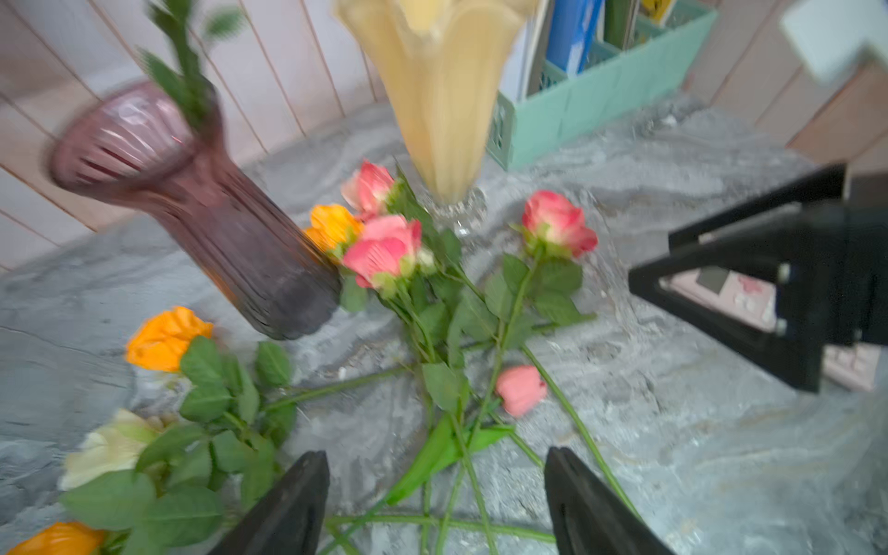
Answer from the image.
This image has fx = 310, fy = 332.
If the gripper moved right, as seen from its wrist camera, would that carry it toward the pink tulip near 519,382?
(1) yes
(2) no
(1)
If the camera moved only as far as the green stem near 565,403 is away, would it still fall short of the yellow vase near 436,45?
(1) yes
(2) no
(2)
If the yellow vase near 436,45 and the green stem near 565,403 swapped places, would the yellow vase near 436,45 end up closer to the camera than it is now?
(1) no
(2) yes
(1)
